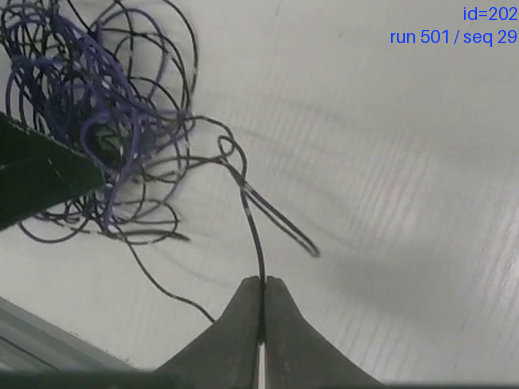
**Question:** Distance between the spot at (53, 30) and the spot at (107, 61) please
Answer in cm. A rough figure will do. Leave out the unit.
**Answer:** 4

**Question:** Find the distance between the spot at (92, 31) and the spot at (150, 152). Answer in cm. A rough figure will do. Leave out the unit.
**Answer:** 8

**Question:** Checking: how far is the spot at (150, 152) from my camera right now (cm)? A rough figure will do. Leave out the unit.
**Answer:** 27

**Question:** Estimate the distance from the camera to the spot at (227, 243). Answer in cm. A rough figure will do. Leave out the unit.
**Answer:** 26

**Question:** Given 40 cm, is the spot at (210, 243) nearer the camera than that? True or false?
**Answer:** True

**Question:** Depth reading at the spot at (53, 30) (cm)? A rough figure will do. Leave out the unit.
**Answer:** 28

